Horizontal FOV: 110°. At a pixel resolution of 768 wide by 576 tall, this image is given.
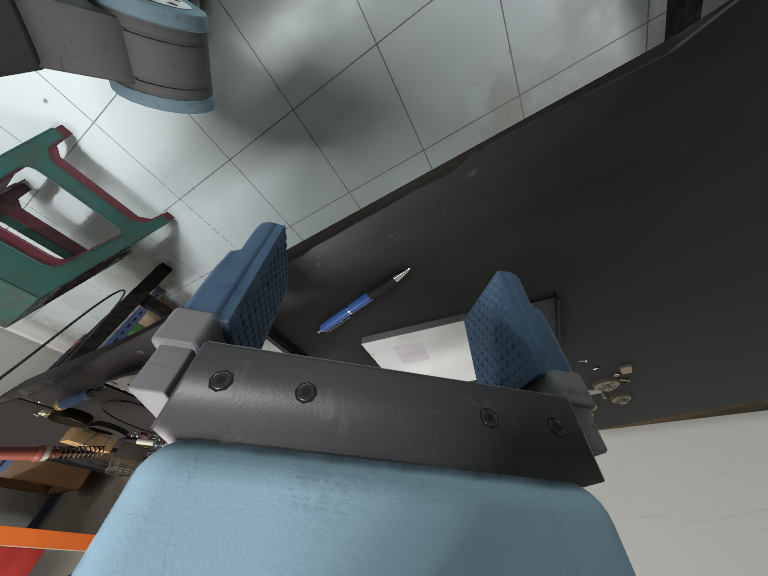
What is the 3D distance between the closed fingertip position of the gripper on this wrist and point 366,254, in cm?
11.2

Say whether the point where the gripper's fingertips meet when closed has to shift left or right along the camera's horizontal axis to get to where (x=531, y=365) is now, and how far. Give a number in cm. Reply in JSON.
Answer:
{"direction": "right", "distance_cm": 4.8}

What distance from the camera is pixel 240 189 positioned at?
995 mm

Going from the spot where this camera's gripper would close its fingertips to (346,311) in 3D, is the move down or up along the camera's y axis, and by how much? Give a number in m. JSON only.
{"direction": "down", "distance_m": 0.029}

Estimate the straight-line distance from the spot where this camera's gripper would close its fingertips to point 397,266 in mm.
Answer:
117

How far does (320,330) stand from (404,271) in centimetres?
12.9

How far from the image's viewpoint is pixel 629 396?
15.09 inches

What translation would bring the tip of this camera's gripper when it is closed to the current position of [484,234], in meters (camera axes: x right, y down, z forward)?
(0.080, -0.039, 0.088)

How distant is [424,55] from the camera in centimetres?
71.3

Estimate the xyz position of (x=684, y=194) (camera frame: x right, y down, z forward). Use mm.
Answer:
(211, -66, 190)

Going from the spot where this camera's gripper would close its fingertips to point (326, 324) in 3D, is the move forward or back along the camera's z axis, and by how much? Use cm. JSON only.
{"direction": "forward", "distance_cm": 16.7}

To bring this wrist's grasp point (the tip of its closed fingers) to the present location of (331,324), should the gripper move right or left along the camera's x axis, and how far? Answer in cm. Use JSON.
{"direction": "left", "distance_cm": 5.9}

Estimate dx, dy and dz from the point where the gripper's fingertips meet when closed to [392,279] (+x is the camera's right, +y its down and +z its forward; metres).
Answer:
(0.006, -0.003, 0.116)

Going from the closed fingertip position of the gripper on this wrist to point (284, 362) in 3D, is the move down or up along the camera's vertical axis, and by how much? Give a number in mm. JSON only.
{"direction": "down", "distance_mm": 22}

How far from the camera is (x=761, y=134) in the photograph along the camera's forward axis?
16.3 cm

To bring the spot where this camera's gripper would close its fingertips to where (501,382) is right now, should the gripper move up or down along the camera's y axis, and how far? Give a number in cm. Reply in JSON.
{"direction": "down", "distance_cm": 4.1}

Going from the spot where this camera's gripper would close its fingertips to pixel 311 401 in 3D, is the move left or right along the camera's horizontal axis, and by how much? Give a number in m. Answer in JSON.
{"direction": "left", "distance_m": 0.017}

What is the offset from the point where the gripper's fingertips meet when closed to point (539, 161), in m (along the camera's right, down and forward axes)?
(0.102, -0.080, 0.048)
